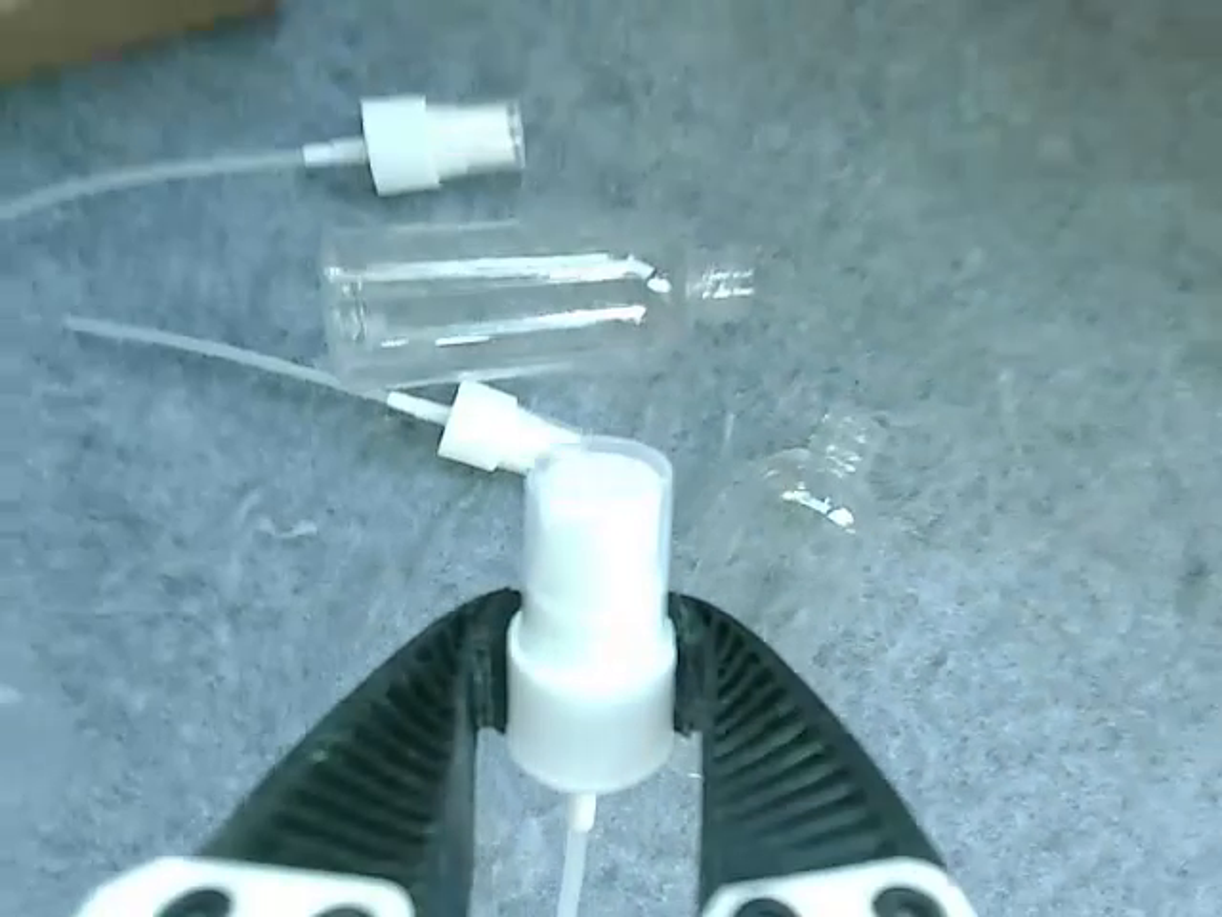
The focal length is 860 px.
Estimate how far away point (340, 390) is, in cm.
25.1
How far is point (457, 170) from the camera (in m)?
0.242
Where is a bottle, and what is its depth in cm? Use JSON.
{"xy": [478, 300], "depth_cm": 25.2}
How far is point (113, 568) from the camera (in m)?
0.249
